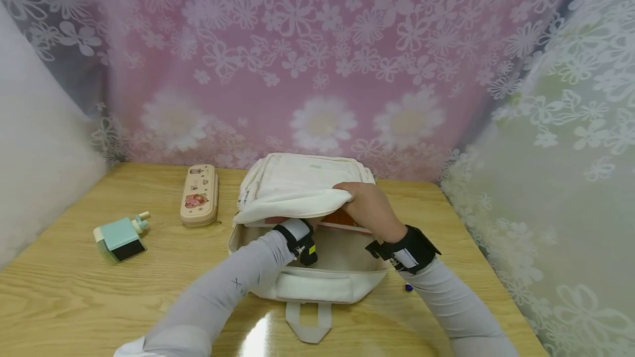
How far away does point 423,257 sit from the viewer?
0.335 m

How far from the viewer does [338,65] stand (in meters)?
0.534

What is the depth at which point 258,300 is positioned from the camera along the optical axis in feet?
1.462

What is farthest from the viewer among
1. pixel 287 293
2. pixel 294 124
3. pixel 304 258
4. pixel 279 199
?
pixel 294 124

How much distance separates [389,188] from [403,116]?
253 millimetres

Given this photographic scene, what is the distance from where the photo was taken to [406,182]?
79.5cm

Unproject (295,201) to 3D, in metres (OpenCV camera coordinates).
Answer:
(-0.028, 0.040, 0.377)

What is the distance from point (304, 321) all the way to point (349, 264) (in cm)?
14.9

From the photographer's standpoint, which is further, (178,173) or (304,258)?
(178,173)

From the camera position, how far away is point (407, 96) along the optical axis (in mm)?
586

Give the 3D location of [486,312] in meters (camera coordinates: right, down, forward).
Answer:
(0.241, 0.205, 0.331)

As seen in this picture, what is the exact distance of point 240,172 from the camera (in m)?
0.730

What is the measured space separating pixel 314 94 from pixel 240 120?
0.209 metres

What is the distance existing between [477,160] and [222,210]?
2.259 ft

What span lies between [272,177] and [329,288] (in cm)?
29.5

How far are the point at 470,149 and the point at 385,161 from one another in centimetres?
22.8

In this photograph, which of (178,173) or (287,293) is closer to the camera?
(287,293)

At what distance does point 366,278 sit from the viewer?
45.9 centimetres

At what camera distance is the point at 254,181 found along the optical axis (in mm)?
584

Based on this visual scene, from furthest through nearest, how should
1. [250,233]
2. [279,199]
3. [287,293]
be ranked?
[250,233] → [287,293] → [279,199]

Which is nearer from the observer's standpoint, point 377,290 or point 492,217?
point 377,290

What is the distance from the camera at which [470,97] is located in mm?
585

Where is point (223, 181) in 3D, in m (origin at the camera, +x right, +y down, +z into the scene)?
(-0.260, 0.009, 0.694)
